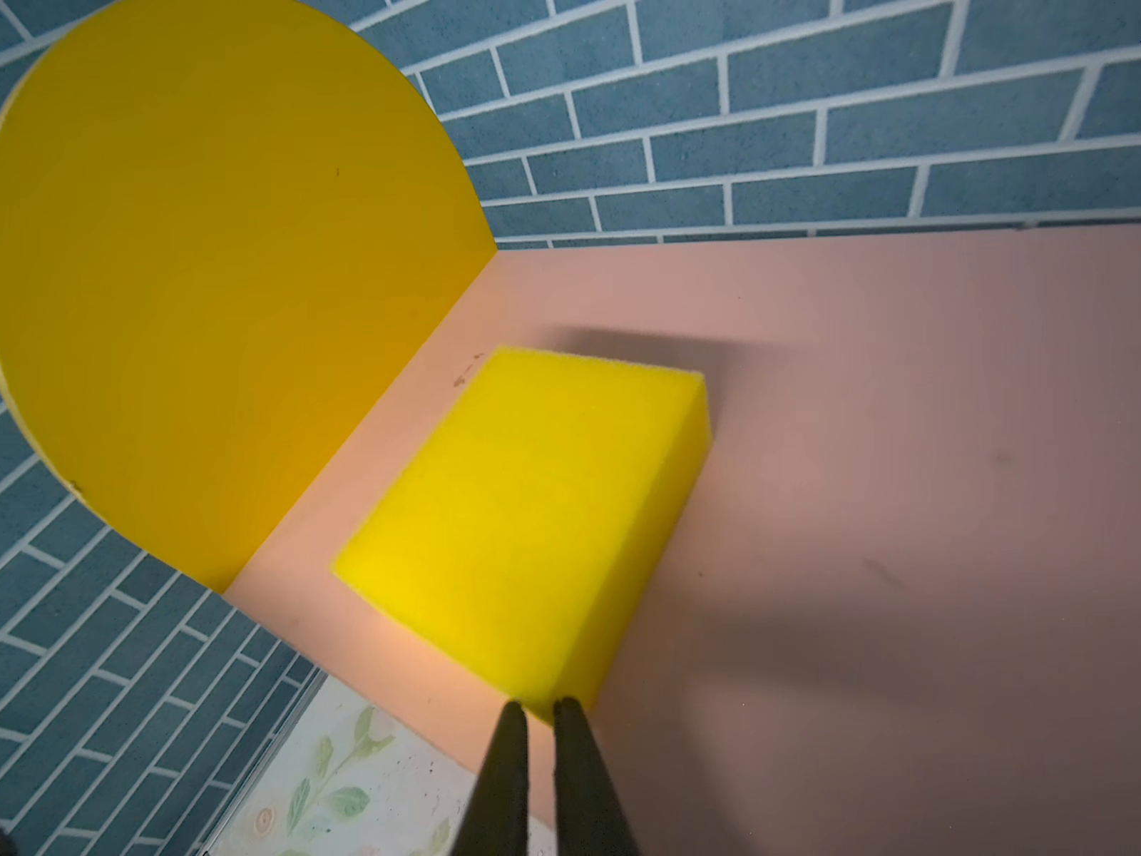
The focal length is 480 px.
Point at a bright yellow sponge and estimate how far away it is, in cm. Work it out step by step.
Location: (510, 542)
Opposite edges: (448, 654), (643, 366)
Size in pixels = √((643 − 448)² + (654 − 366)²) = 348 px
True size ≈ 8.2 cm
Distance from the camera = focal length × true size / size in pixels = 480 × 8.2 / 348 = 11.3 cm
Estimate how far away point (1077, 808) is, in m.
0.077
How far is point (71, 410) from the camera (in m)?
0.132
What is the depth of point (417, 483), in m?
0.132
